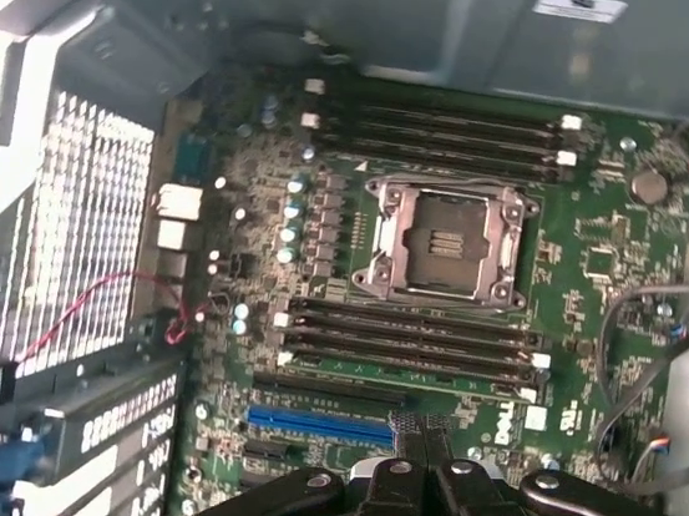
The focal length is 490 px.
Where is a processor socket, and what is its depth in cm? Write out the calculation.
Location: (446, 237)
Edge pixels: (376, 236), (517, 247)
Span in the image = sqrt((517 - 376)^2 + (247 - 236)^2) = 141 px
Real span: about 8.4 cm
Depth = focal length * real span / span in the image = 490 * 8.4 / 141 = 29.2 cm
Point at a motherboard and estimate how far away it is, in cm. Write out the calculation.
Location: (419, 249)
Edge pixels: (190, 293), (611, 299)
Span in the image = sqrt((611 - 190)^2 + (299 - 293)^2) = 421 px
Real span: about 25.5 cm
Depth = focal length * real span / span in the image = 490 * 25.5 / 421 = 29.7 cm
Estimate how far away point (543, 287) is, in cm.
29.5
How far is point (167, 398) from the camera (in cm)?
27.8
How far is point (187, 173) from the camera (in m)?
0.292
